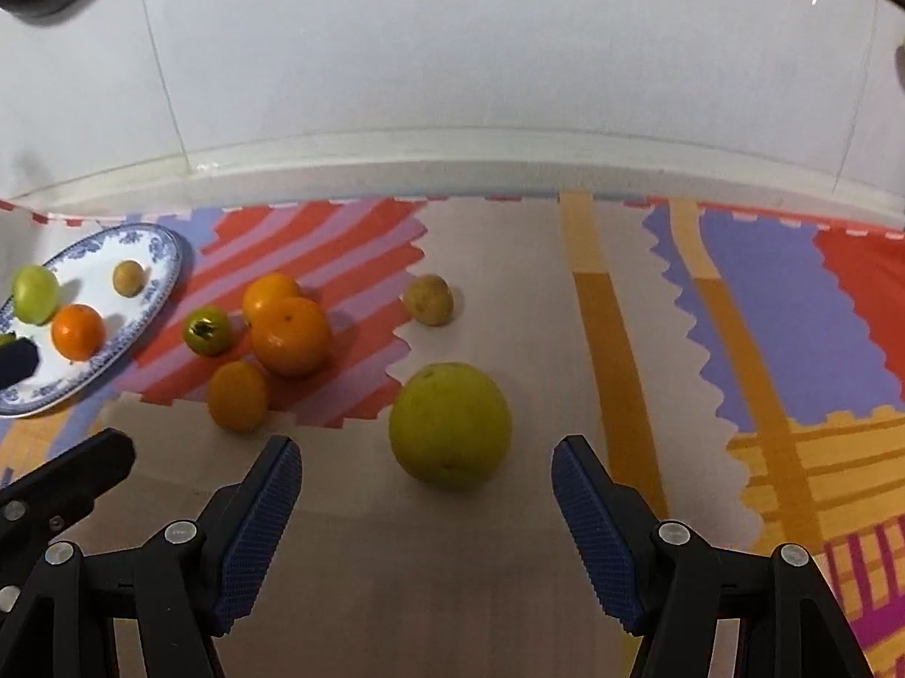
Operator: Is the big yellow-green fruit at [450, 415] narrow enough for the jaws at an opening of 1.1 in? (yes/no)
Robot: no
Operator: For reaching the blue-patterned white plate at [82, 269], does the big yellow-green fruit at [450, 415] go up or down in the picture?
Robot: up
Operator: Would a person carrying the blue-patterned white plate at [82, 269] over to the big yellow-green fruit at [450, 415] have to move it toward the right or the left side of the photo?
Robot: right
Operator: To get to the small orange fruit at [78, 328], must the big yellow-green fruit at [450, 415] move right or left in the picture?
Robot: left
